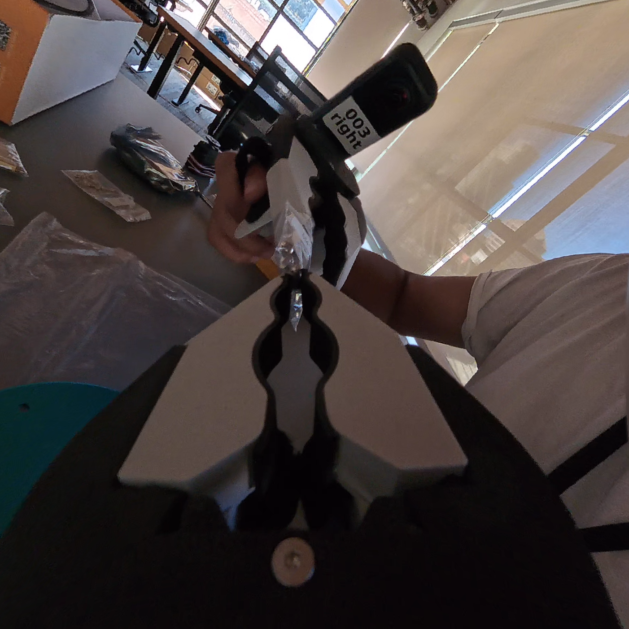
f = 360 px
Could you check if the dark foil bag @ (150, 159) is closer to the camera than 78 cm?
Yes.
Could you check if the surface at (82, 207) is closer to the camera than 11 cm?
No.
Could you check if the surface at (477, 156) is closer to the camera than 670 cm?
Yes.
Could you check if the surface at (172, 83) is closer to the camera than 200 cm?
No.
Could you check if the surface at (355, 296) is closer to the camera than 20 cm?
No.
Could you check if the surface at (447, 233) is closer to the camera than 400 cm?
Yes.
